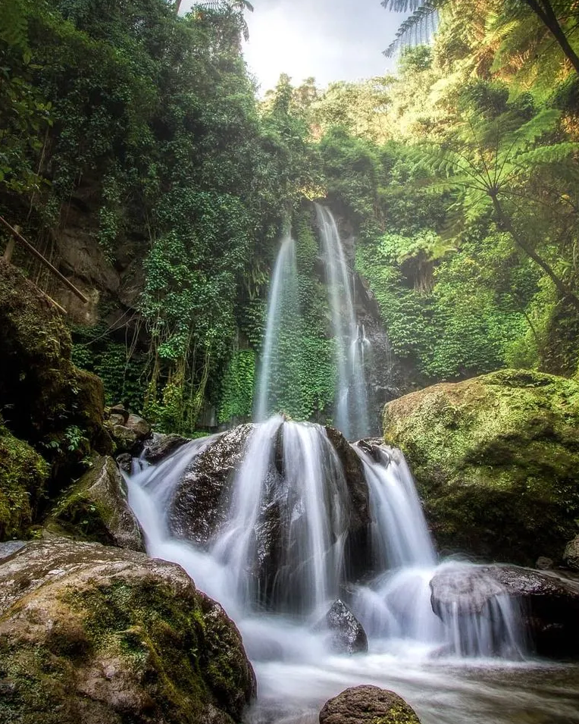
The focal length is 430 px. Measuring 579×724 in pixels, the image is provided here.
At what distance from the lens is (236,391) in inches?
504

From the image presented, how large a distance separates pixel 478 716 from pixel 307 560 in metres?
2.87

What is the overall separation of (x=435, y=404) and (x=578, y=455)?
2228 millimetres

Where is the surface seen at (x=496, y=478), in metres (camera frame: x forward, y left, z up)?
(6.36, -3.03, -1.67)

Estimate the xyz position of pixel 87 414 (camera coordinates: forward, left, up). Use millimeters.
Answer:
(5286, 2370, -589)

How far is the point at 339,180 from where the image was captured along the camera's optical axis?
17.7m

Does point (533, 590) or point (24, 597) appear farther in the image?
point (533, 590)

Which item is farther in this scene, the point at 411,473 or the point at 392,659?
the point at 411,473

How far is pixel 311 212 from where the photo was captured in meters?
17.5

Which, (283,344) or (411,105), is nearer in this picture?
(283,344)

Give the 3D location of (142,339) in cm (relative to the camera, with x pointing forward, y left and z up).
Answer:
(1176, 390, 66)

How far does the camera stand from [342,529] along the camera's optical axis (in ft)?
21.5

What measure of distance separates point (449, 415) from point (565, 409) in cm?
170

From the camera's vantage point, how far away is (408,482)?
7.33 m

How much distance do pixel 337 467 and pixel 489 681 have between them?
3362 mm

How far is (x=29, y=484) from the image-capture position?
3.98 m

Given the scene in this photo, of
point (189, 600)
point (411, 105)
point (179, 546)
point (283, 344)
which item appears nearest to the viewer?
point (189, 600)

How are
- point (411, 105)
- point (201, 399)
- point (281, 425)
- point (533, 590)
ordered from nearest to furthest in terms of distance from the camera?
point (533, 590), point (281, 425), point (201, 399), point (411, 105)

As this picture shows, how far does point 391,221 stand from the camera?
1745 centimetres

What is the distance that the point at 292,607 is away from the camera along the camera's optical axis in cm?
559

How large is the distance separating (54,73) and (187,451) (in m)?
9.70

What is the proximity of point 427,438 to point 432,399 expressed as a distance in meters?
0.77

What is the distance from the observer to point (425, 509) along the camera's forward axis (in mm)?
7054
